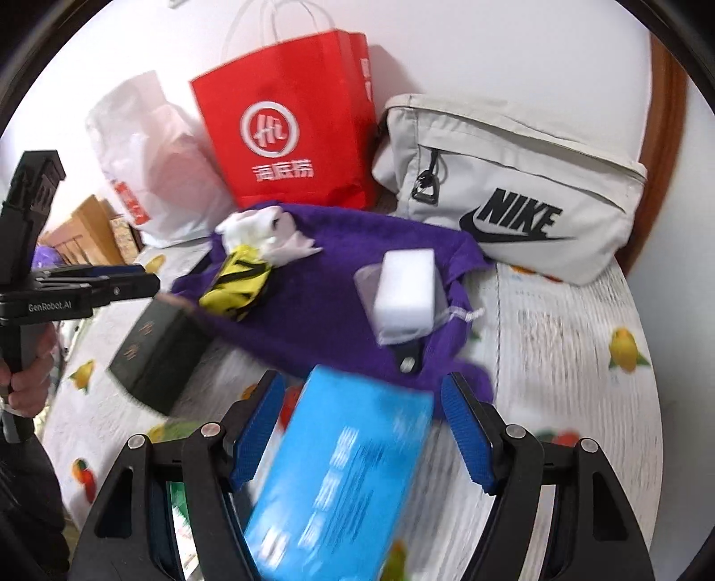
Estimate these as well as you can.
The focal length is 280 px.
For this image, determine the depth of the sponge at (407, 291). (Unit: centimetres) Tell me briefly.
Close to 24.1 centimetres.
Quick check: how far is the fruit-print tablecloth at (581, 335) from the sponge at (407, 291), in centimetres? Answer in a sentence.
The distance is about 20.9 centimetres.
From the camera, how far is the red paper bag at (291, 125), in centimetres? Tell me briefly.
Approximately 28.7 centimetres.
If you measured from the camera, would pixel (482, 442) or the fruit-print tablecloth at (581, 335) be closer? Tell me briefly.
Should be pixel (482, 442).
